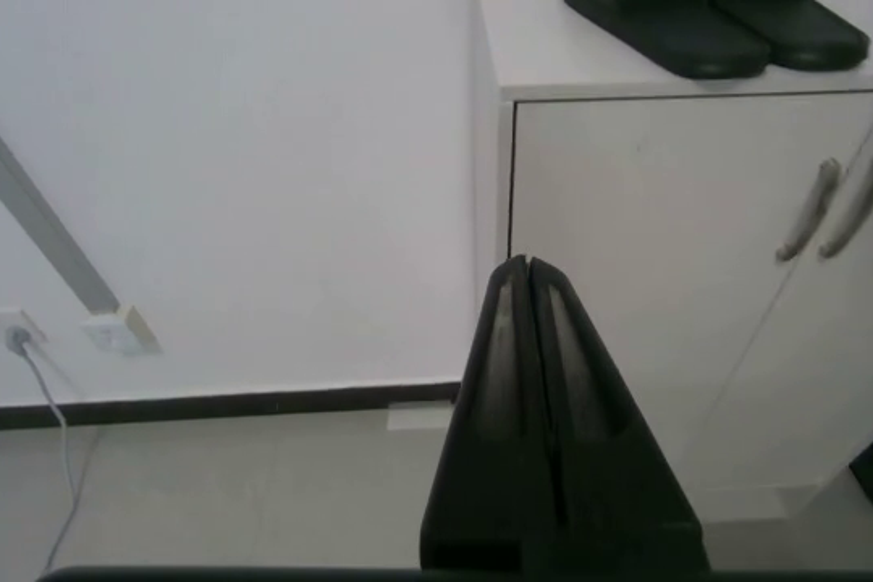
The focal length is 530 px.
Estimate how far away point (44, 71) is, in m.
0.51
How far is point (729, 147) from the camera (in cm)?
33.0
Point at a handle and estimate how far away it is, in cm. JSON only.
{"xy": [818, 201], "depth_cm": 36.0}
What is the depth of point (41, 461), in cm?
85.0
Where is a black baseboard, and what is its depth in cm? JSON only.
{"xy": [348, 398], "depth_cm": 89.7}
